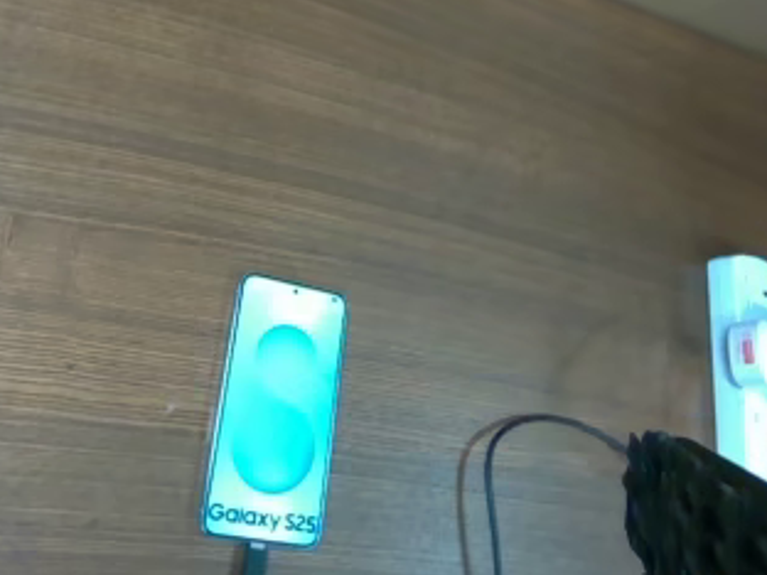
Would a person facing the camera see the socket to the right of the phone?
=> No
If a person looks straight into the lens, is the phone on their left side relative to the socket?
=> No
